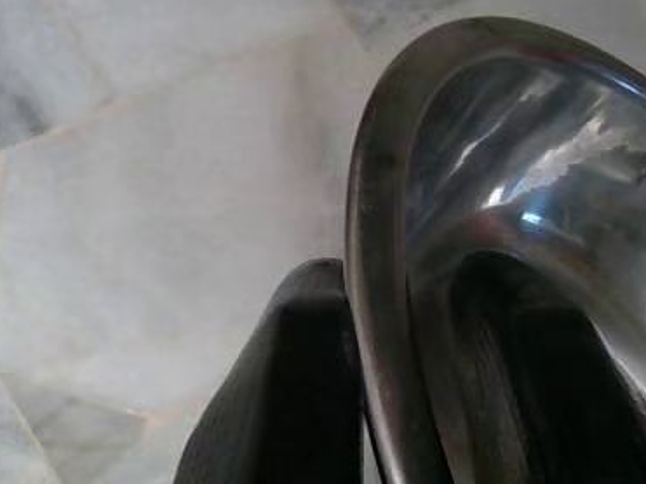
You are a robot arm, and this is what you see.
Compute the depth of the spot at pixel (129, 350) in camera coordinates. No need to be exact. ~28 inches
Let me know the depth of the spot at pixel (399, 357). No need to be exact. ~3 inches
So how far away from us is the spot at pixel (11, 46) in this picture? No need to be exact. ~29 inches
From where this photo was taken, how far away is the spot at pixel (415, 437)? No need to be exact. ~3 inches
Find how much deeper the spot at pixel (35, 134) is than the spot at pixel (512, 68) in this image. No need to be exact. ~23 inches
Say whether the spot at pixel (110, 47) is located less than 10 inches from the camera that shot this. No
